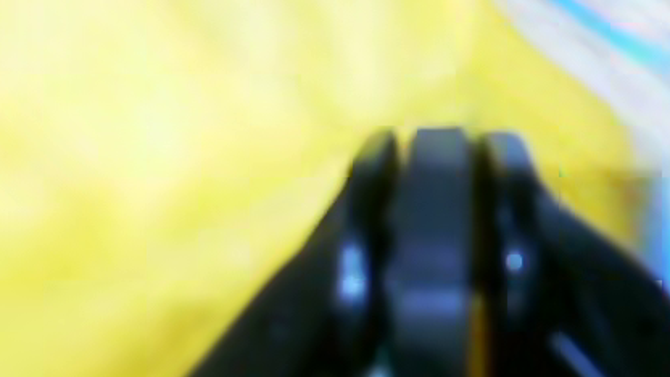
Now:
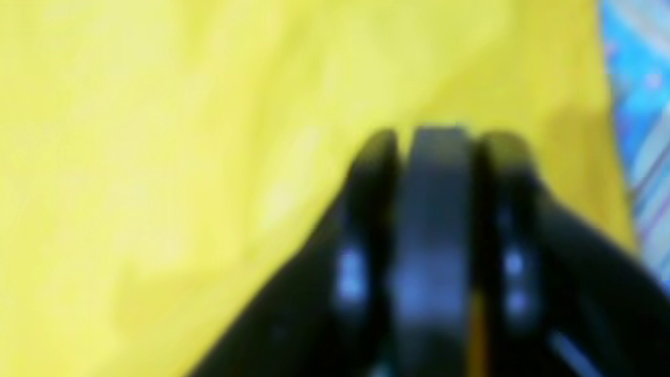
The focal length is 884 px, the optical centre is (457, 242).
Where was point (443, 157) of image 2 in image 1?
on the gripper
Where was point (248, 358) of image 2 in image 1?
on the gripper
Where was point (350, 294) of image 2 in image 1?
on the gripper
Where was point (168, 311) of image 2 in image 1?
out of view
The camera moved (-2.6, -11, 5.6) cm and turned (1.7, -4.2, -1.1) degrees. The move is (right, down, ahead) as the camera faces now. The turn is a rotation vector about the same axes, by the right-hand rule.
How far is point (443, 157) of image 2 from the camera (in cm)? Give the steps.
Same point in image 1: it moves with the camera, so can't triangulate
Estimated depth ≈ 10.4 cm
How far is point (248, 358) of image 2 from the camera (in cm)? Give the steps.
Same point in image 1: it moves with the camera, so can't triangulate
Estimated depth ≈ 8.0 cm
